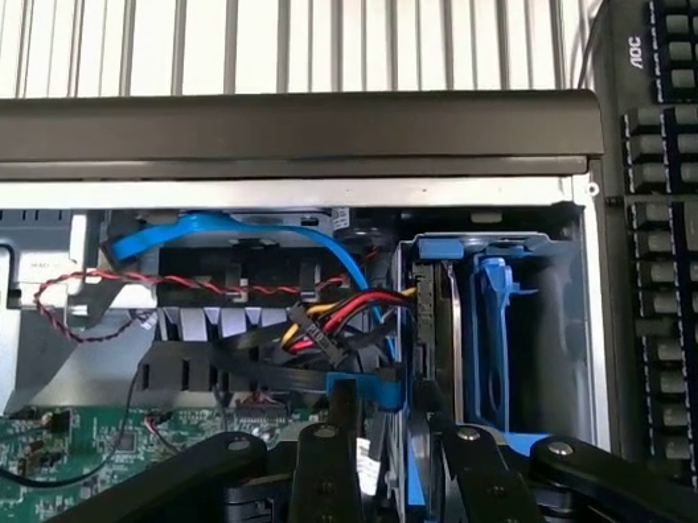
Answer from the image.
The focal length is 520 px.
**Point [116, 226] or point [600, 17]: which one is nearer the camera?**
point [116, 226]

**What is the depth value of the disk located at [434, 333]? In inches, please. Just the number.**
8.1

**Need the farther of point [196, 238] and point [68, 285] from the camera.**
point [196, 238]

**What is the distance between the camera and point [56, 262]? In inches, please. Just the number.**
10.5

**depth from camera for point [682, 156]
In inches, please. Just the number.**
13.2

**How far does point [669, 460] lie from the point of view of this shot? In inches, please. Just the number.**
12.4

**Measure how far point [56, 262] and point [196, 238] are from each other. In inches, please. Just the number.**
3.1

